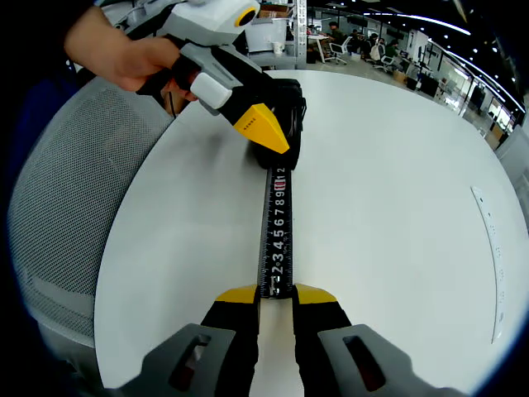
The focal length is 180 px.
The tape measure located at (276, 233) has a width of 22 mm.
